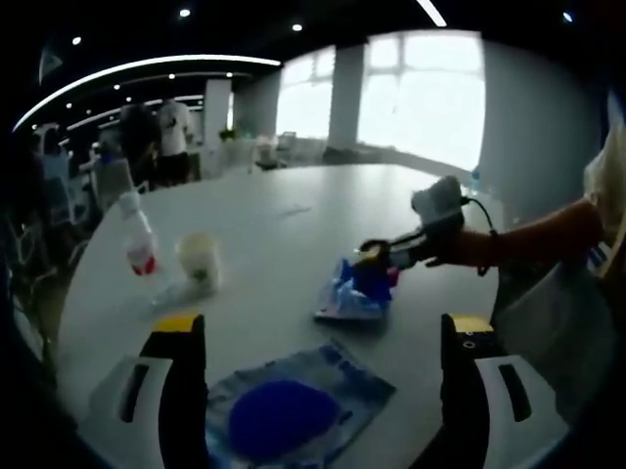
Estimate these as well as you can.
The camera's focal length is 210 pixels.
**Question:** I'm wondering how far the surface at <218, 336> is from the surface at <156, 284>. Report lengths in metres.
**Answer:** 0.17 m

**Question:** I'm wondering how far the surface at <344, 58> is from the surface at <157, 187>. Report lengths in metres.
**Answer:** 3.24 m

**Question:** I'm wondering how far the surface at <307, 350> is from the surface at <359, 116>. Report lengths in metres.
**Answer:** 3.02 m

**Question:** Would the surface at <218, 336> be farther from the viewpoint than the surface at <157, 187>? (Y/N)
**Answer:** N

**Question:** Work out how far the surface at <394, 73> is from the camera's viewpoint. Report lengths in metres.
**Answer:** 2.00 m

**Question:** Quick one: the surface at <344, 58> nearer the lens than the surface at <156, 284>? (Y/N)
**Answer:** N

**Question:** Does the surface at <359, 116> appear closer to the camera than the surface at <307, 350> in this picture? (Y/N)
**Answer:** N

